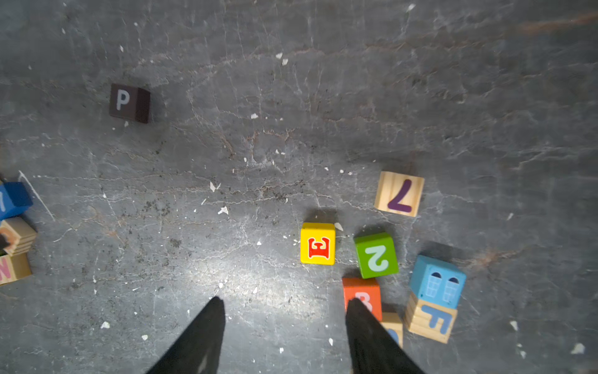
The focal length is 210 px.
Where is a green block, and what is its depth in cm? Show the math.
Location: (377, 255)
Opposite edges: (358, 259), (395, 252)
Apparent size = √((395 − 358)² + (259 − 252)²) = 38 px
Actual size ≈ 3.0 cm
Depth = focal length × actual size / apparent size = 210 × 3.0 / 38 = 16.6 cm
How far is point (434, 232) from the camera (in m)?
0.179
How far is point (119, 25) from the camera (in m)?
0.209
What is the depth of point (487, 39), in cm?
16.1
